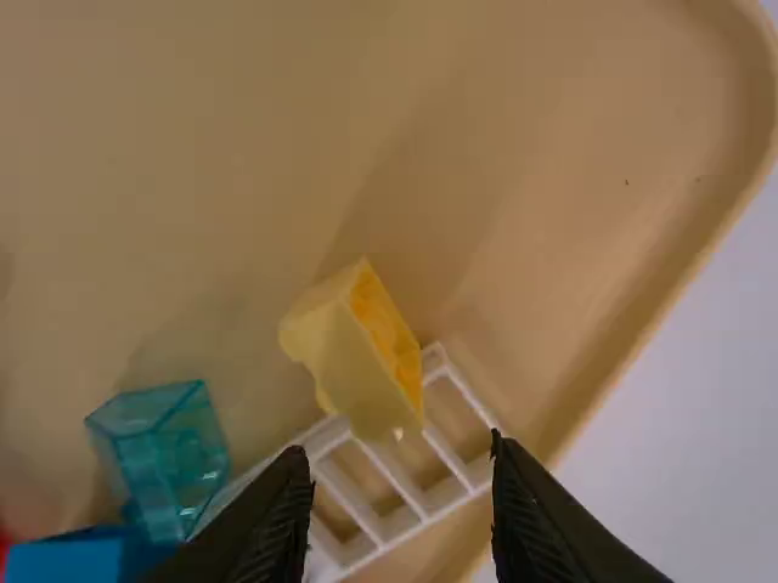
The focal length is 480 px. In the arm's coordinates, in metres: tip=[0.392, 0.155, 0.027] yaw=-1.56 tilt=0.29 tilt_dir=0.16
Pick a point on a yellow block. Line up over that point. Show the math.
Yellow block: pixel (354, 346)
Where the gripper would land: (408, 389)
Gap right in the image ~ -0.009 m
Gap up in the image ~ 0.026 m
Image right, in the arm's axes = (cos(yaw), sin(yaw)) = (cos(-1.56), sin(-1.56)) = (0.011, -1.000)
Image up, in the arm's axes = (-sin(yaw), cos(yaw)) = (1.000, 0.011)
Move = gap right * image right + gap up * image up = -0.009 * (0.011, -1.000) + 0.026 * (1.000, 0.011) = (0.026, 0.009) m
New position = tip + move = (0.392, 0.155) + (0.026, 0.009) = (0.418, 0.164) m
Length of the move = sqrt(0.026**2 + 0.009**2) = 0.028 m
Lined up before moving (within 0.02 m)? 0.028 >= 0.02, so no
